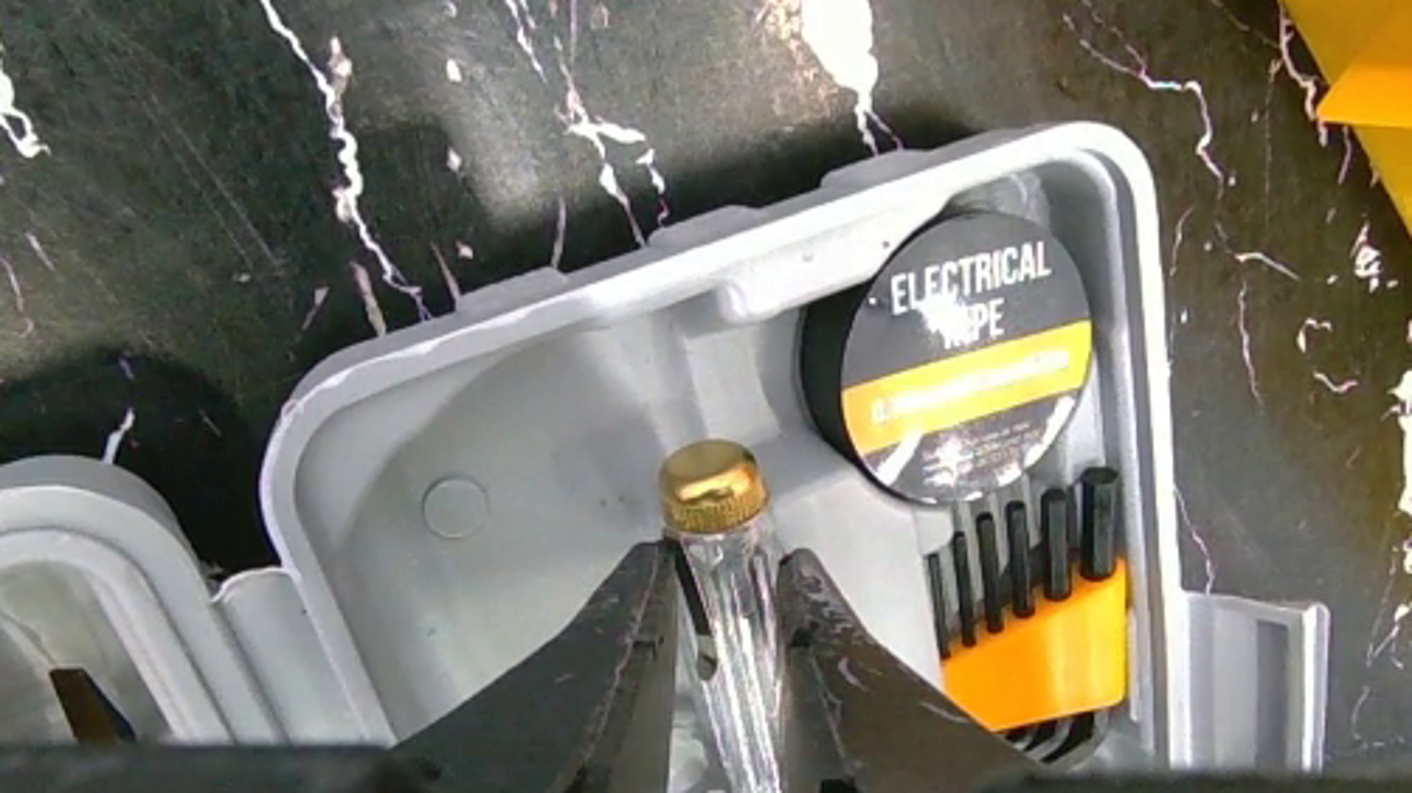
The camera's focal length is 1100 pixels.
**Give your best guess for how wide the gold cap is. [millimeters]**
13 millimeters

